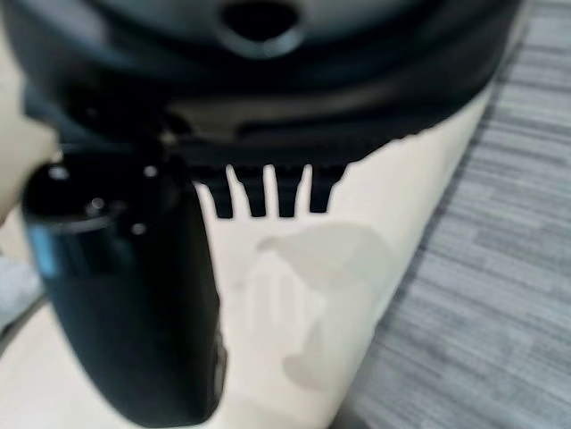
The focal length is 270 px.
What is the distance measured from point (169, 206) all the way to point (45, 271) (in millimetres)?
23

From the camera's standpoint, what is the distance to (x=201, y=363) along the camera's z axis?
0.066 m

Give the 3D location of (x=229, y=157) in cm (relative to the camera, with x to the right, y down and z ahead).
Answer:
(-1.4, -1.6, 6.7)

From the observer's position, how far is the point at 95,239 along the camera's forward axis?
0.146ft

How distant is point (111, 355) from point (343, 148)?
68mm

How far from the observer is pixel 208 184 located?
0.117 m

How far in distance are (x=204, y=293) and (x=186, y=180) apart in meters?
0.027

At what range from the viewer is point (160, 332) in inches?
2.19

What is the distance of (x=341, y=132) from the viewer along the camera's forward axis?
60 millimetres

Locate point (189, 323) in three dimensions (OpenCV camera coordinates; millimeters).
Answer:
(-21, 22, 61)

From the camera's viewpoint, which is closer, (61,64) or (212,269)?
(61,64)

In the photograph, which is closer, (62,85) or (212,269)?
(62,85)

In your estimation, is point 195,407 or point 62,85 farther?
point 195,407

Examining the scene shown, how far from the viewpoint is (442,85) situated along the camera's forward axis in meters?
0.051

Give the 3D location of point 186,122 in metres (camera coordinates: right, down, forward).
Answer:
(-0.020, -0.020, 0.054)

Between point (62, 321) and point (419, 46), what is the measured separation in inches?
3.16

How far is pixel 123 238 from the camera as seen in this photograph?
0.153 ft

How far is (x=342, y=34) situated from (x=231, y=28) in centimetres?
1.7

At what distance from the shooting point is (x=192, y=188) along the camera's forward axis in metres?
0.063

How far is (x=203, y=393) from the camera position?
69mm
